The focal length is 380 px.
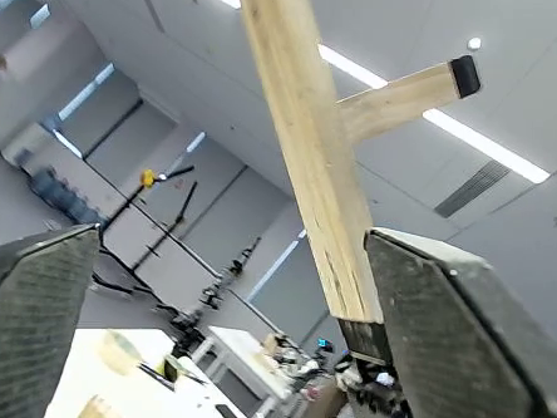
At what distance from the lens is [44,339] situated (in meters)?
0.073

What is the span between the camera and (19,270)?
6.3 centimetres

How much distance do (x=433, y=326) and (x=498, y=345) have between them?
0.59 inches

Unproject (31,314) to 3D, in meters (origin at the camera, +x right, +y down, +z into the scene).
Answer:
(-0.046, 0.020, 0.067)

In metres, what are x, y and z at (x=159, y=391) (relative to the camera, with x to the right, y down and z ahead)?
(-0.297, 0.457, 0.920)

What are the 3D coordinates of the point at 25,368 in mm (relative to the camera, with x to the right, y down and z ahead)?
(-47, 30, 66)

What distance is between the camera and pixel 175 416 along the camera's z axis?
0.874 meters

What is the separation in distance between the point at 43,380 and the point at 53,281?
0.067ft

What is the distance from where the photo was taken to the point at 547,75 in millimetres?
1901

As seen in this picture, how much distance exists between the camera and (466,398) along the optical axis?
63mm

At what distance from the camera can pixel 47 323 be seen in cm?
7.4

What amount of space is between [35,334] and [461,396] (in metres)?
0.077

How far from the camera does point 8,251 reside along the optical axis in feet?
0.214

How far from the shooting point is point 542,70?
1.892 meters

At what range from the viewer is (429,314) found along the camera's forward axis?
0.073 metres
